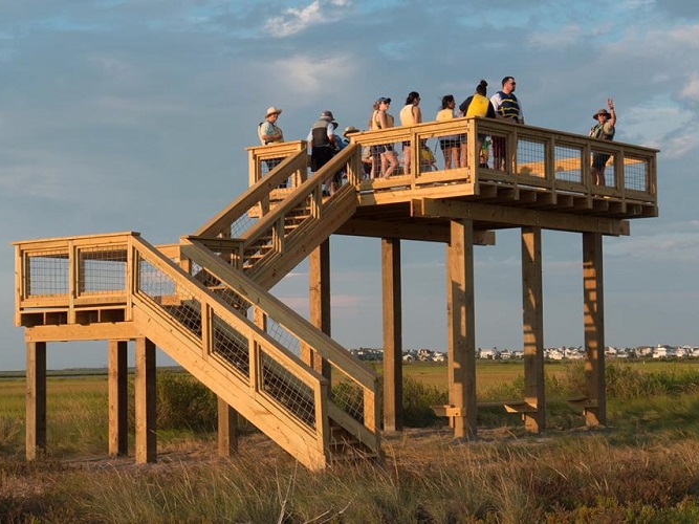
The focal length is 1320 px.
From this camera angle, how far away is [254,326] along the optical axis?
60.8 ft

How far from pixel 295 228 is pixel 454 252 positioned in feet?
10.6

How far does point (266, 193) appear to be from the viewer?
23163mm

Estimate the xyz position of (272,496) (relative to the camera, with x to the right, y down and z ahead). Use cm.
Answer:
(-87, 266, 1495)

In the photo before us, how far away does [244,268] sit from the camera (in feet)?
71.5

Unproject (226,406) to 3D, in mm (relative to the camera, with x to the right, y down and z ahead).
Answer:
(-2091, 2457, 22431)

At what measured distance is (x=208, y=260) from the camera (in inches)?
806

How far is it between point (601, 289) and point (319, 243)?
791 cm

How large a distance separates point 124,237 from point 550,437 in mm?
8859

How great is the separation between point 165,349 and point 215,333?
135 cm

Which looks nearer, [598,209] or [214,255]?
[214,255]

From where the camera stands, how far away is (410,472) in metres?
16.3

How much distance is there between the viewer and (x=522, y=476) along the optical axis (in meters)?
16.1

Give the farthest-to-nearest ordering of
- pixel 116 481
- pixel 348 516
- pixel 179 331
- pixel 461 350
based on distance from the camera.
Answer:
pixel 461 350
pixel 179 331
pixel 116 481
pixel 348 516

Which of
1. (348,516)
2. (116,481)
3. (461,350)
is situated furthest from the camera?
(461,350)

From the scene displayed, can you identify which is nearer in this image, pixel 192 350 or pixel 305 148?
pixel 192 350

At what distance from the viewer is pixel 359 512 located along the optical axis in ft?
46.8

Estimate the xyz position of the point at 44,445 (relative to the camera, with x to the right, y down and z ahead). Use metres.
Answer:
(-5.60, 3.38, 24.17)

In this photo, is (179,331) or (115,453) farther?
(115,453)

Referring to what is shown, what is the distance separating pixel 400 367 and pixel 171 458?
7092 millimetres

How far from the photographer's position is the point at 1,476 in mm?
19930

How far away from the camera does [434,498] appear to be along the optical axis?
14.9m

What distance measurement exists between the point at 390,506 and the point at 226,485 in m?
2.11
